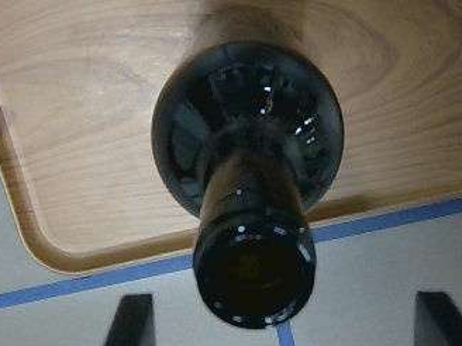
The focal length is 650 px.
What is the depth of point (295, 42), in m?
0.389
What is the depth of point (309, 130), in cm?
23.5
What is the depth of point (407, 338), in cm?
43.8
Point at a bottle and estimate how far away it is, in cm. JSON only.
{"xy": [248, 125], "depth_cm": 22.2}
